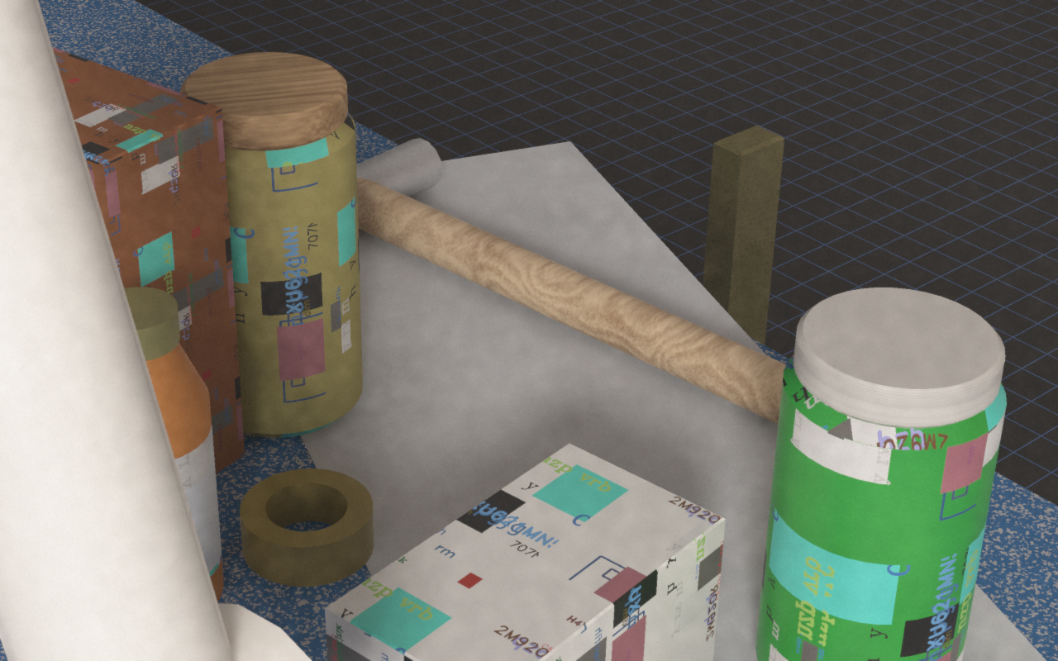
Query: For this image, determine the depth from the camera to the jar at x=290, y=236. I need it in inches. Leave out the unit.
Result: 31.2
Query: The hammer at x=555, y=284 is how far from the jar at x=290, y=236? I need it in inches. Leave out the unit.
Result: 6.6
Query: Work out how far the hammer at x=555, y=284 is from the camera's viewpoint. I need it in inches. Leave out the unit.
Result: 36.2
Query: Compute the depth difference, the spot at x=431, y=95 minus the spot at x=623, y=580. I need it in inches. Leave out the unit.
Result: 104.6
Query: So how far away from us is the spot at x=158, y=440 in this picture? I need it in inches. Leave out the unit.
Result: 17.1
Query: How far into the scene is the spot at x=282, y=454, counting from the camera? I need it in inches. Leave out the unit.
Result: 33.0
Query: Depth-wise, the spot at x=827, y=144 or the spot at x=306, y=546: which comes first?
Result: spot at x=306, y=546
